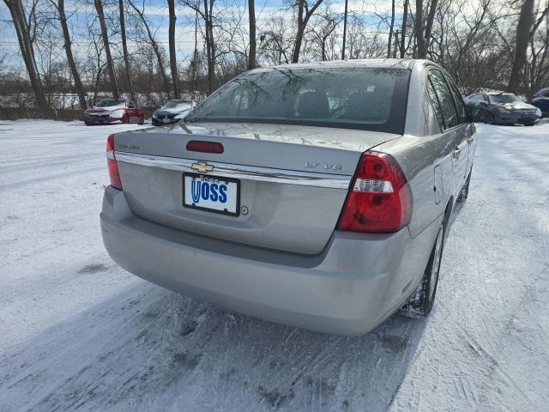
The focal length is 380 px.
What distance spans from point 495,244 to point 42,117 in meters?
25.1

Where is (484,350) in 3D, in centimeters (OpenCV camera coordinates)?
(111, 77, 204)

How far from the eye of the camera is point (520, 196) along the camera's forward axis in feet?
16.0

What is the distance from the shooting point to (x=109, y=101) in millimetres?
19016

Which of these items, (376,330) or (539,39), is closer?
(376,330)

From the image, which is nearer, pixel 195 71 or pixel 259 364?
pixel 259 364

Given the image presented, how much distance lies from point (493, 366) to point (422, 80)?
64.8 inches

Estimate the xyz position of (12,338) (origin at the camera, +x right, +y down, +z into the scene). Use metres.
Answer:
(-1.43, 0.72, 2.10)

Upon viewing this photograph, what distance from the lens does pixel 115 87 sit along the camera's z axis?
917 inches

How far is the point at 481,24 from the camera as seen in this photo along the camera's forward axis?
3456 centimetres

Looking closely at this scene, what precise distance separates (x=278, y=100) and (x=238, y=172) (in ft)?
3.08

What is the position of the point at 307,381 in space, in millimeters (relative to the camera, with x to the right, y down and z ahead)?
(157, 834, 1827)

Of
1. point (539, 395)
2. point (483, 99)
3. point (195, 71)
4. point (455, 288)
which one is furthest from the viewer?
point (195, 71)

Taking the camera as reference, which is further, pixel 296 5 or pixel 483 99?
pixel 296 5

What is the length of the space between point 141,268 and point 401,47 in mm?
32004

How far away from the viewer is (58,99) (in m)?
25.3

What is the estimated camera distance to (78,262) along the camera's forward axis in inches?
118

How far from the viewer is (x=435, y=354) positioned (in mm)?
2018

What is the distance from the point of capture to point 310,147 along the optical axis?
1569 millimetres

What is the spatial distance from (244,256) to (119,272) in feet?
5.25

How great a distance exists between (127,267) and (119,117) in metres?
17.9

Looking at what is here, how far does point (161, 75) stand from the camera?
2938cm

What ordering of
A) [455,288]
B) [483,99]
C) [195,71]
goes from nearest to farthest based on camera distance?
[455,288] → [483,99] → [195,71]
